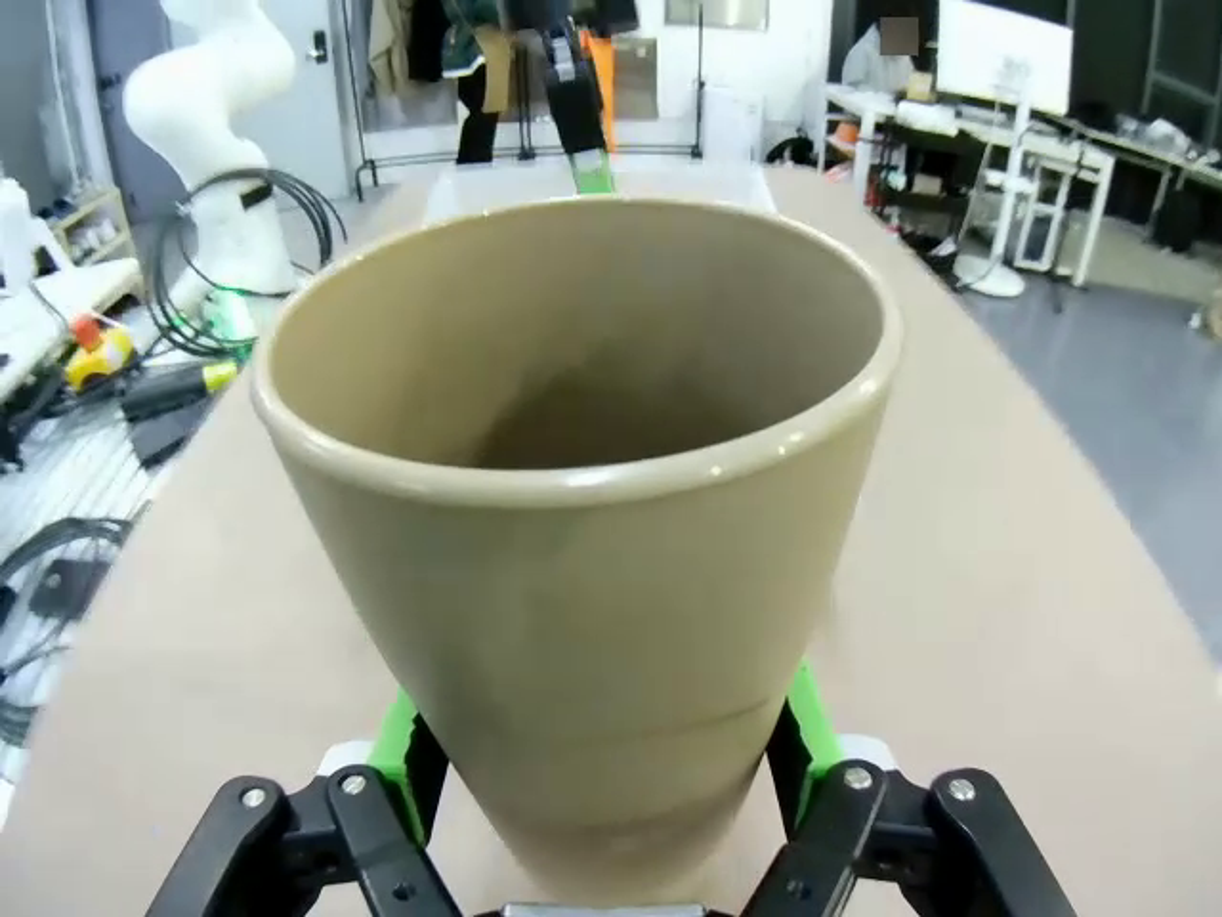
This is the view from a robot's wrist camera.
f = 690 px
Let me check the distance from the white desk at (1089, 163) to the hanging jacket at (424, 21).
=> 134.7 inches
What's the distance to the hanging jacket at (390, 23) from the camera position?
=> 117.9 inches
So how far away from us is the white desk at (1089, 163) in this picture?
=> 97.6 inches
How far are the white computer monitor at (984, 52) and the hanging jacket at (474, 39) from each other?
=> 91.1 inches
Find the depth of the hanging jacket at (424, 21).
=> 118.9 inches
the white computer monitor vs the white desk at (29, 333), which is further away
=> the white computer monitor
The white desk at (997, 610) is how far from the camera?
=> 11.7 inches
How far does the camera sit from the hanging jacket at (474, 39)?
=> 110.4 inches
